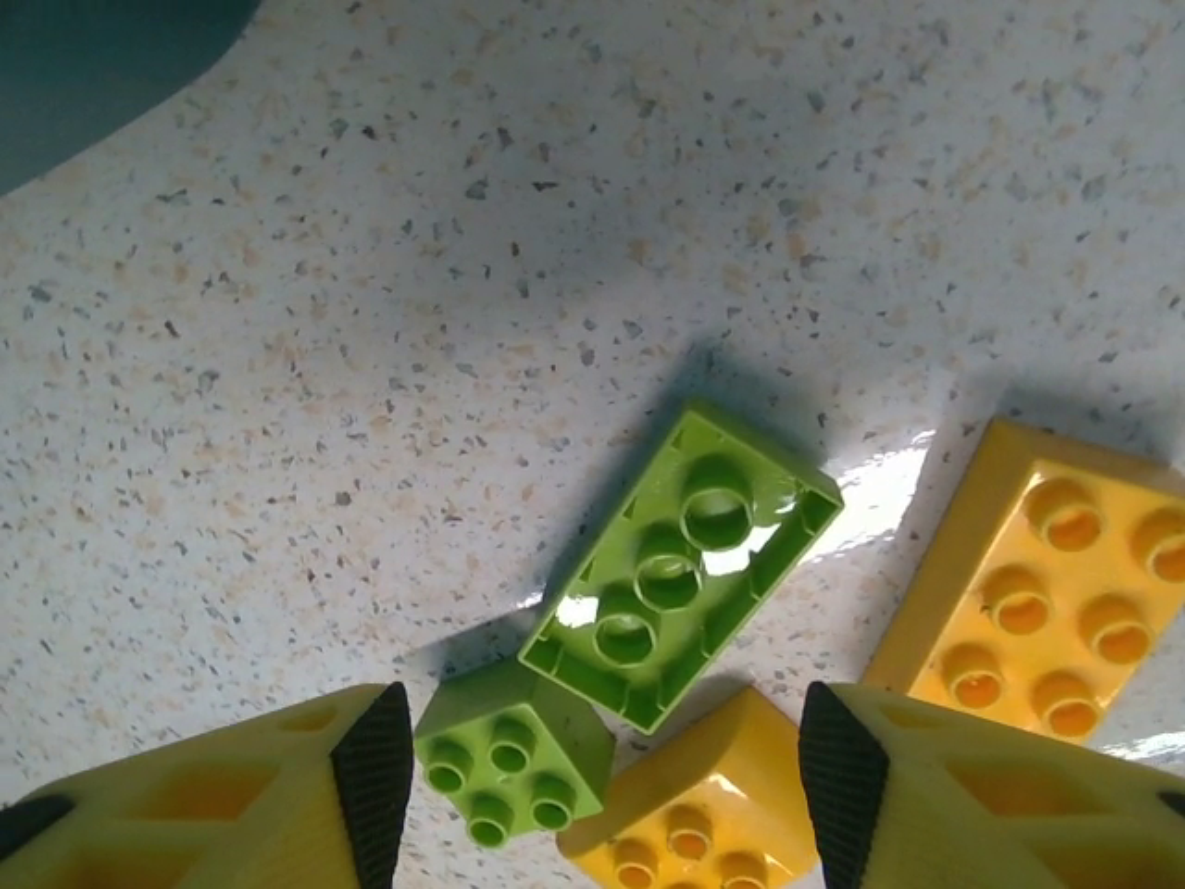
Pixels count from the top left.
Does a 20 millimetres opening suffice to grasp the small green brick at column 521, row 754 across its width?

Nope.

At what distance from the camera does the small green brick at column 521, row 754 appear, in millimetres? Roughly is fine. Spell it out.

One hundred forty-six millimetres.

